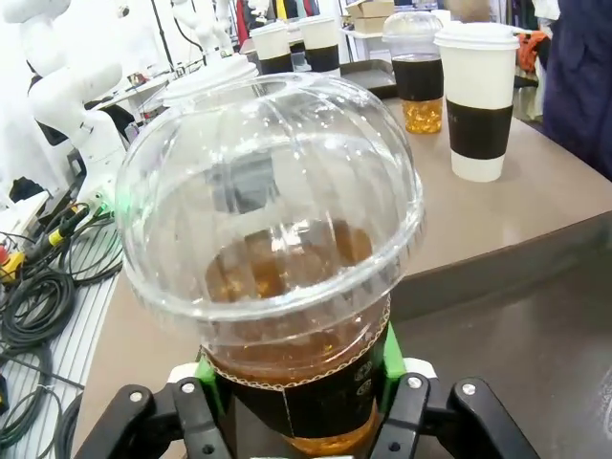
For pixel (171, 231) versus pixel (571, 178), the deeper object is pixel (571, 178).
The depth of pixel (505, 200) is 12.5 in.
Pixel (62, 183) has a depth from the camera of 115.8 in.
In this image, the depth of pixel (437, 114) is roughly 17.8 in.
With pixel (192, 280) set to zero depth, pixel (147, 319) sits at 8.2 in.
